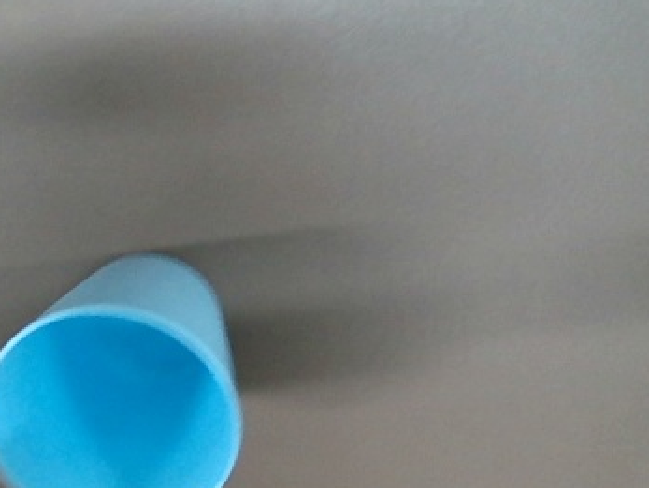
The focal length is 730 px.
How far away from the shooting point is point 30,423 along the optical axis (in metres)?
0.226

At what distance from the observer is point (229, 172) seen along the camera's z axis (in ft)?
0.882

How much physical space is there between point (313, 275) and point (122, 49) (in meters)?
0.109

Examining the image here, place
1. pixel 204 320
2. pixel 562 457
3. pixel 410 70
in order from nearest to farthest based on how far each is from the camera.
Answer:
1. pixel 204 320
2. pixel 410 70
3. pixel 562 457

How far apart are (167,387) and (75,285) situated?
55 mm

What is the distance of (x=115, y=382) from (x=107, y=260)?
49mm

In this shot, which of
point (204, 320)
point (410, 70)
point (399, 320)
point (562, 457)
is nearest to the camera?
point (204, 320)

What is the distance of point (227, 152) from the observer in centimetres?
26.6

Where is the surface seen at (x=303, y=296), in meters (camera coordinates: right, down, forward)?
(-0.008, 0.021, 0.285)

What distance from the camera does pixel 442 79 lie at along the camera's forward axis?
266mm

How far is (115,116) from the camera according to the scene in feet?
0.852

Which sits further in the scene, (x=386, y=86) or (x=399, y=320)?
(x=399, y=320)

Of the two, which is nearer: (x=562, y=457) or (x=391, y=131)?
(x=391, y=131)

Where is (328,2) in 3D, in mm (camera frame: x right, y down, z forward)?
(1, -82, 255)

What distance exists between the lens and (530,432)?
311mm

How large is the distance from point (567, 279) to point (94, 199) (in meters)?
0.185

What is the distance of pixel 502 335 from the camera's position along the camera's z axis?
0.974ft

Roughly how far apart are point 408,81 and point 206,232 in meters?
0.092

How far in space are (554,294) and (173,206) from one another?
0.500 ft

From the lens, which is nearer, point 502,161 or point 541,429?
point 502,161

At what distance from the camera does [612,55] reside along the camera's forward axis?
0.269 metres

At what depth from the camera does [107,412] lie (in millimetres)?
262

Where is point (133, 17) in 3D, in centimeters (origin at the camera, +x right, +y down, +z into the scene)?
(-6.6, -7.8, 25.1)
